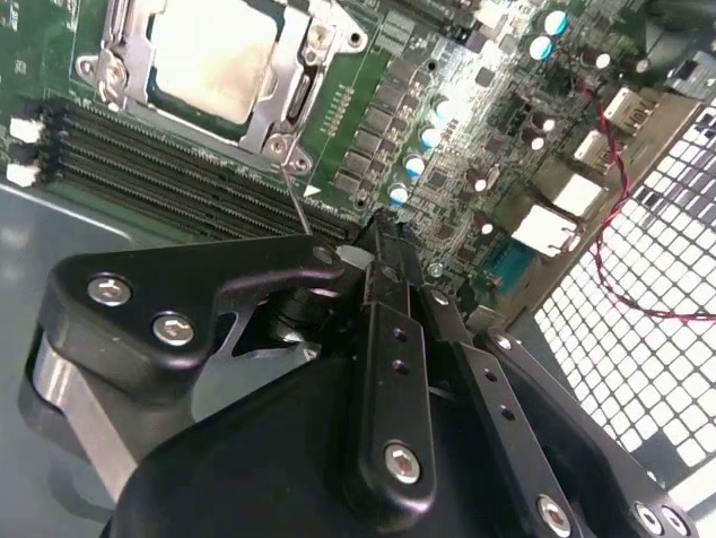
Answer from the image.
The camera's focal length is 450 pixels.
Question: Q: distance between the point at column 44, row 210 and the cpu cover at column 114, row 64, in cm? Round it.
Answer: about 8cm

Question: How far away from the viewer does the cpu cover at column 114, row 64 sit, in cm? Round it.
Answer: about 17cm

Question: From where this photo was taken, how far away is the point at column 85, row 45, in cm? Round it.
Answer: about 18cm

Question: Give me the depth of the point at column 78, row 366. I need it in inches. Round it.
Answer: about 3in

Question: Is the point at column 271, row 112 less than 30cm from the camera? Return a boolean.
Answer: true

